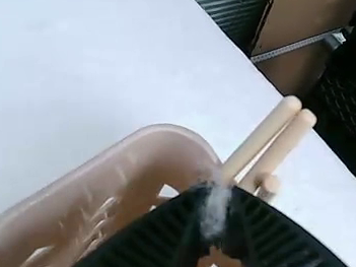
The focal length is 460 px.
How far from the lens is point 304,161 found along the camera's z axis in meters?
0.374

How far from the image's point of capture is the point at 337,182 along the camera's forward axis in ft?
1.223

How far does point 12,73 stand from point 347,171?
0.905 ft

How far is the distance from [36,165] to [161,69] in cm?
13.3

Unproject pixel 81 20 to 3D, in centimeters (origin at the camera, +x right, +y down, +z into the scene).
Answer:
(-7.8, -9.3, 38.7)

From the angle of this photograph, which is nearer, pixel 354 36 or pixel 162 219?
pixel 162 219

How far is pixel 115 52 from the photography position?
14.85 inches

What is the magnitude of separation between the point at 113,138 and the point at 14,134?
0.062 m

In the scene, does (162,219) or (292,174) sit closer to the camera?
(162,219)

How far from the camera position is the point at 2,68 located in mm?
335

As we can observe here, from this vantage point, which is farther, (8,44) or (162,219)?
(8,44)

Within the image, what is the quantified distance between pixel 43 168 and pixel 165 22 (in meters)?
0.186

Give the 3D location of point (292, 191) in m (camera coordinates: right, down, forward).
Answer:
(0.090, 0.046, 0.352)

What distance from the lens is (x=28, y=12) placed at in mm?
374

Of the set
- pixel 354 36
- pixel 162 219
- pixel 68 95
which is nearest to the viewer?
pixel 162 219

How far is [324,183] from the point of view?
366mm

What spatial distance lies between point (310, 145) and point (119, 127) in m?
0.166

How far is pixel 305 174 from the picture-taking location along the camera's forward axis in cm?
36.7

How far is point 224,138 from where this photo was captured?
36.1cm

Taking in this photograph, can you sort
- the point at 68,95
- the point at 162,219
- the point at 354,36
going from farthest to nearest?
1. the point at 354,36
2. the point at 68,95
3. the point at 162,219

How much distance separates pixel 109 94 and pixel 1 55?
7.8cm

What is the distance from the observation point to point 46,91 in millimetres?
335

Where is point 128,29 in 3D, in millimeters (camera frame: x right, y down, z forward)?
(-42, -89, 397)
